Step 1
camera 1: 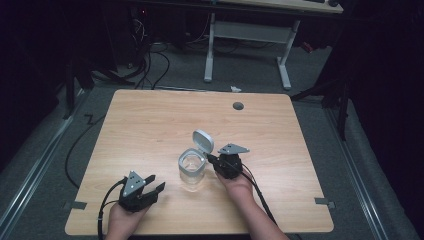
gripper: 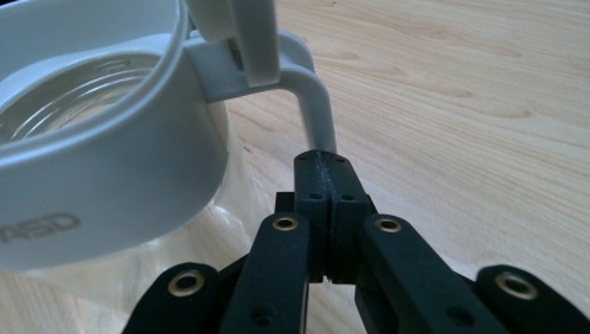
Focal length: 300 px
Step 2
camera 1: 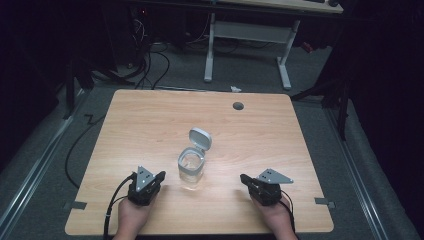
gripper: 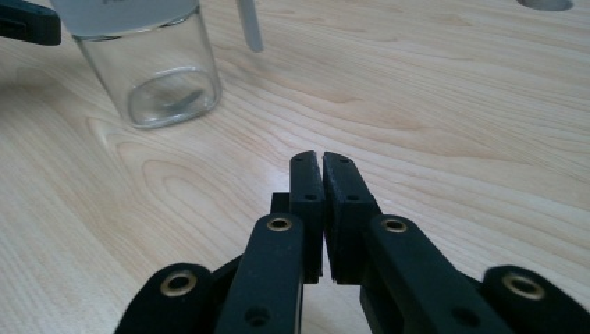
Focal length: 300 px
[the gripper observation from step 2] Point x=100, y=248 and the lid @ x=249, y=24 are 0.175 meters apart.
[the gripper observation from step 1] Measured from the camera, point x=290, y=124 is 0.194 meters away.
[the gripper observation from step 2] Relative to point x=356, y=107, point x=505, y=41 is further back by 0.048 meters.
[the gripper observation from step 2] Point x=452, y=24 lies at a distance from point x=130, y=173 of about 0.308 meters.
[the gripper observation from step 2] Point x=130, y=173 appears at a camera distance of 0.186 meters.
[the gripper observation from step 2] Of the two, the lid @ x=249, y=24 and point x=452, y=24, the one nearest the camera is the lid @ x=249, y=24.
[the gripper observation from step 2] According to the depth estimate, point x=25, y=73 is 0.271 meters from the camera.
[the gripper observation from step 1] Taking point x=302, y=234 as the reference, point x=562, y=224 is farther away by 0.067 meters.
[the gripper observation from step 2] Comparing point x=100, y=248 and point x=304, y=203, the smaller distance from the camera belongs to point x=304, y=203.
